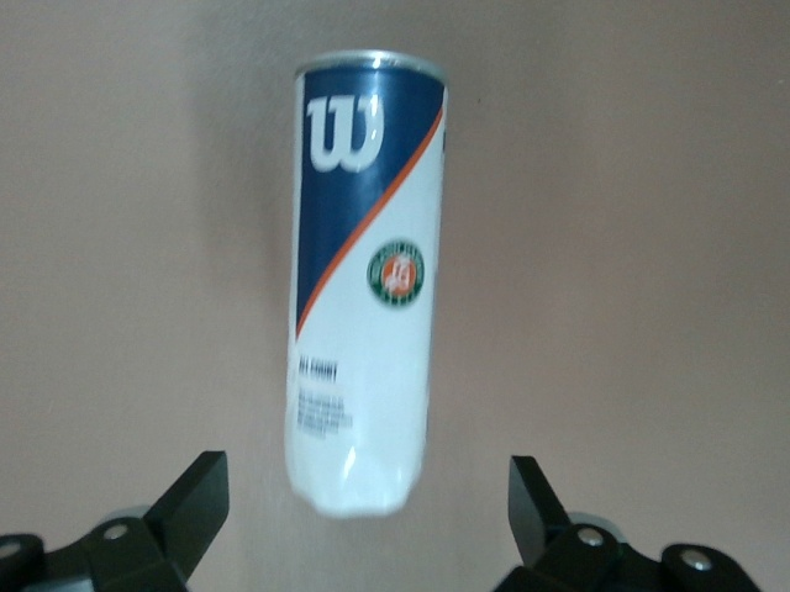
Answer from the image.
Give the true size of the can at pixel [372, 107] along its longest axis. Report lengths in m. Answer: Probably 0.208 meters.
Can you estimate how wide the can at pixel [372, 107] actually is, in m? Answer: I'd estimate 0.067 meters.
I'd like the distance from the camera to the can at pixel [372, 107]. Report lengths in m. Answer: 0.198 meters or so.
